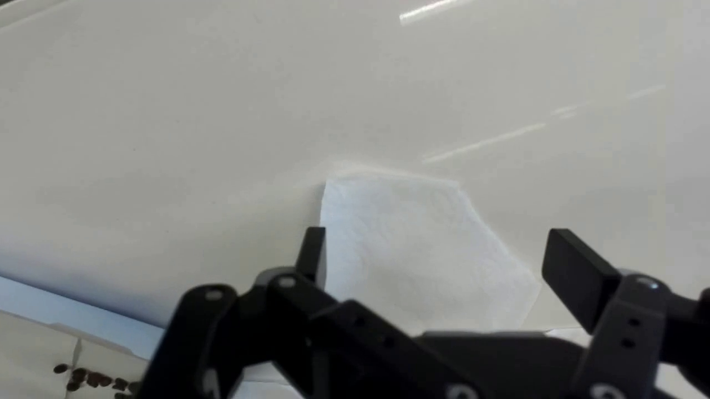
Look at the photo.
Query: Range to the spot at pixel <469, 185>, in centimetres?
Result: 26.7 cm
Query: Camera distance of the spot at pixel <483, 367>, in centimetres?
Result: 8.5 cm
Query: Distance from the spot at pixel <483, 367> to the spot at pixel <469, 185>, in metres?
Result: 0.193 m
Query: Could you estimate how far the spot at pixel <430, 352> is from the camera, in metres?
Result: 0.078 m
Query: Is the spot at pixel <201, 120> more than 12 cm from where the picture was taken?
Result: yes
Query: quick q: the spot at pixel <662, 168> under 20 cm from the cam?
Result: no
